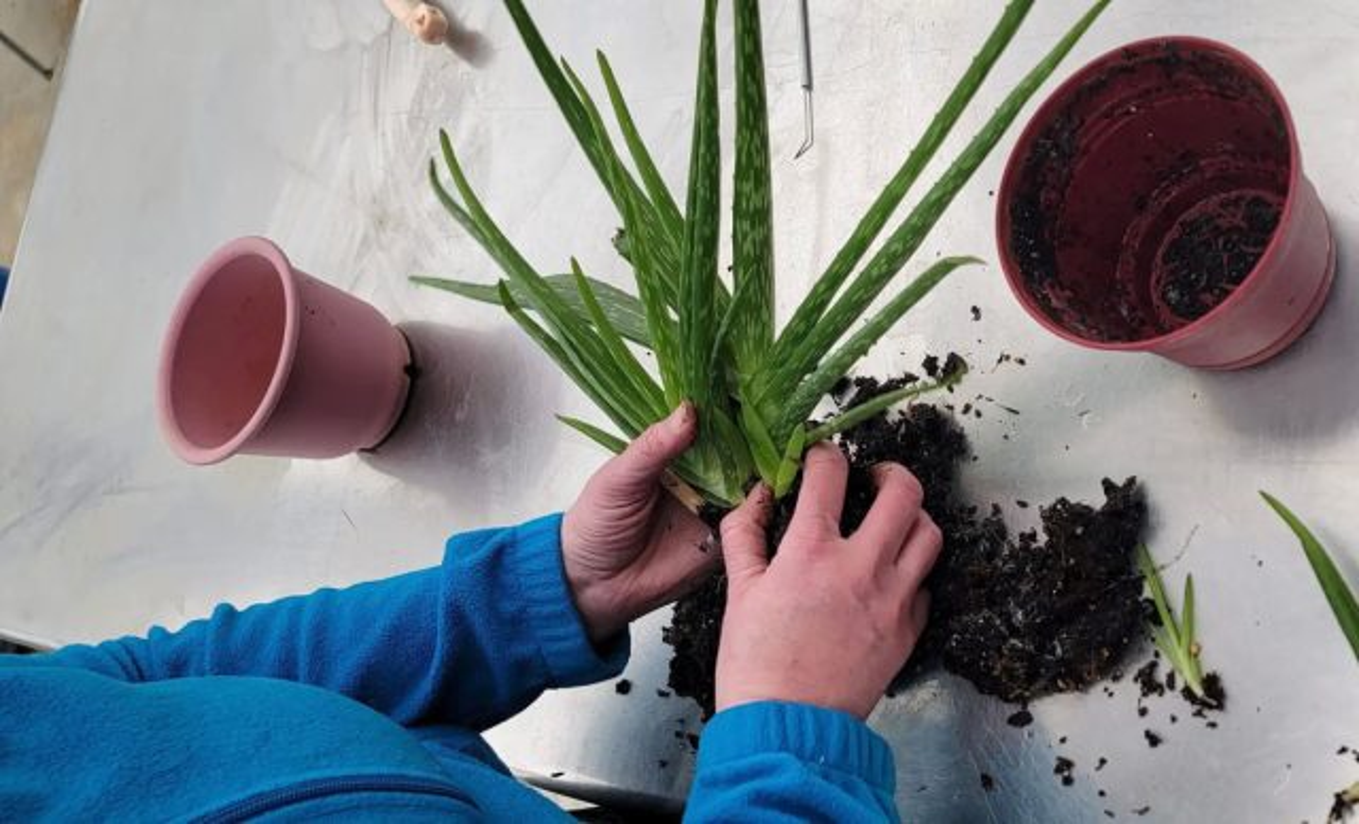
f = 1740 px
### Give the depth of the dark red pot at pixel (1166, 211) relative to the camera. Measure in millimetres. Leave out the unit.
933

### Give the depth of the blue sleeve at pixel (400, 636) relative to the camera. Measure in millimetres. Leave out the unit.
974

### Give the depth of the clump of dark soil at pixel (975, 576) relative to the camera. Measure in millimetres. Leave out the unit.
919

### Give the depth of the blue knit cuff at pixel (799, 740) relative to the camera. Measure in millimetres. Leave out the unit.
812

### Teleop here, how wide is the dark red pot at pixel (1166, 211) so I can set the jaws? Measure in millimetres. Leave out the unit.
171

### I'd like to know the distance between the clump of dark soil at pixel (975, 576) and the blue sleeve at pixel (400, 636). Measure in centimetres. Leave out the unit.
32.0

